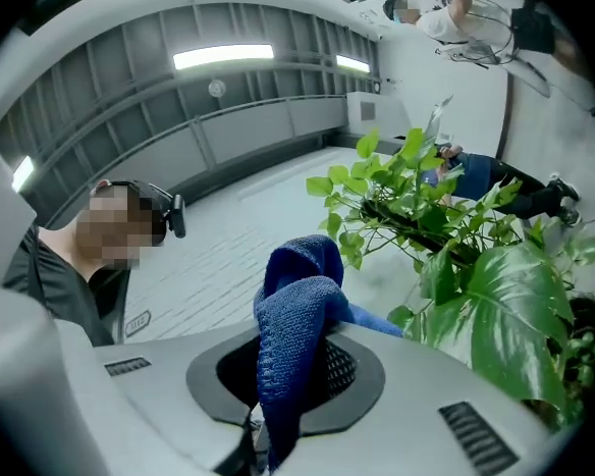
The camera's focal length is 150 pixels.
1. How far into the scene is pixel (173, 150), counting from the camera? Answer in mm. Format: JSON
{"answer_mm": 927}
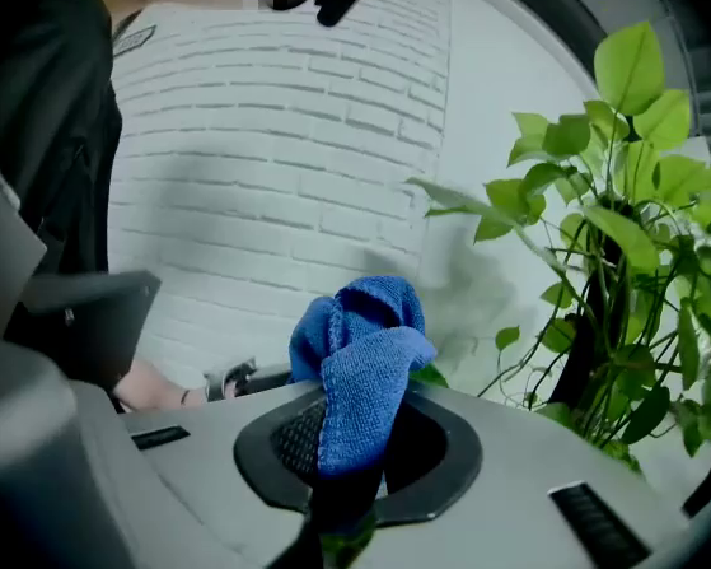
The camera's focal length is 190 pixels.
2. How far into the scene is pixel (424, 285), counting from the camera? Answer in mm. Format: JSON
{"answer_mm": 466}
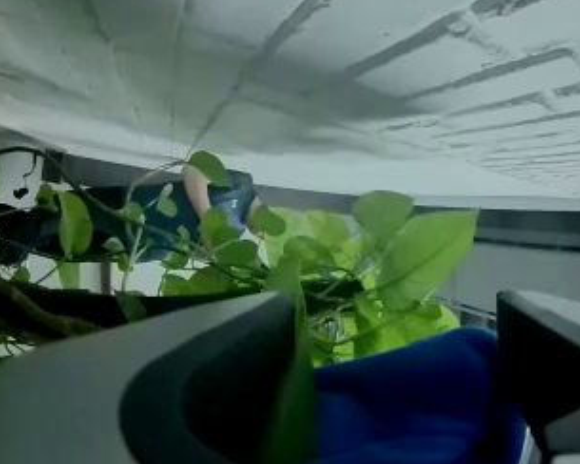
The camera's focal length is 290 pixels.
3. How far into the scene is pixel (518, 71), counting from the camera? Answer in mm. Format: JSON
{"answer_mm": 138}
